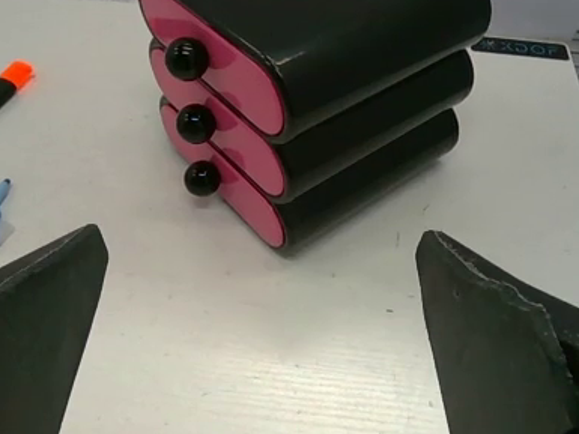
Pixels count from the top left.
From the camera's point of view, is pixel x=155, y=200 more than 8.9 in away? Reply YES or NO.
YES.
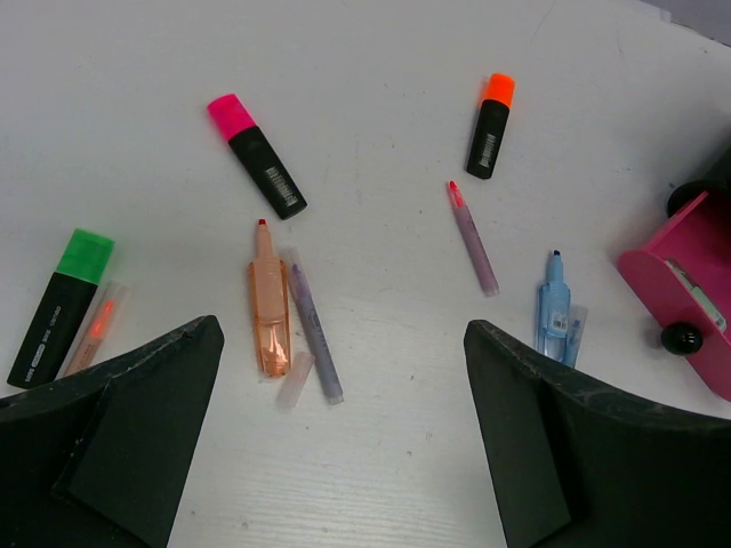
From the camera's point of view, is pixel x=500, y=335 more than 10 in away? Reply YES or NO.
NO.
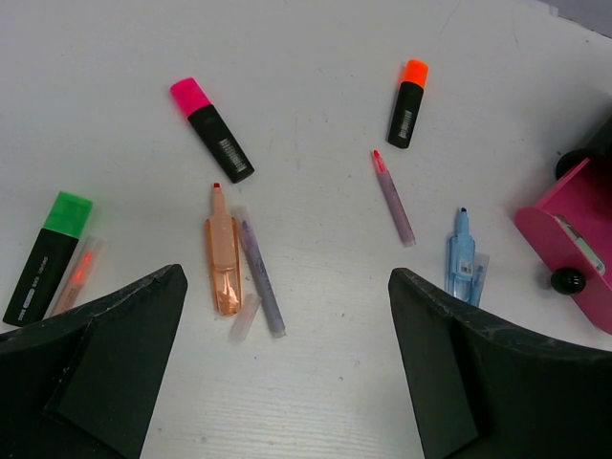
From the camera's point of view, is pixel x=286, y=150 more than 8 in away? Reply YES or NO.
YES.
